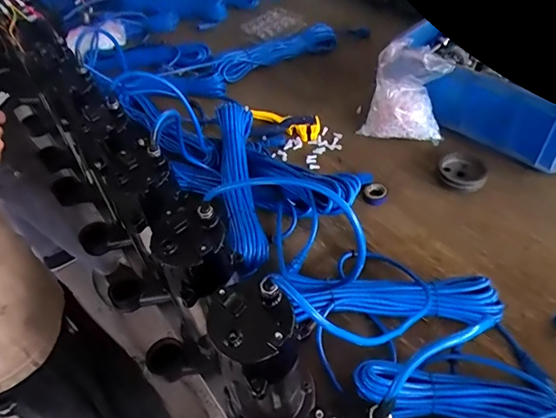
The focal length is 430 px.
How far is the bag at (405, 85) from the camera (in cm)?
87.8
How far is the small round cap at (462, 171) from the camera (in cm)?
83.0
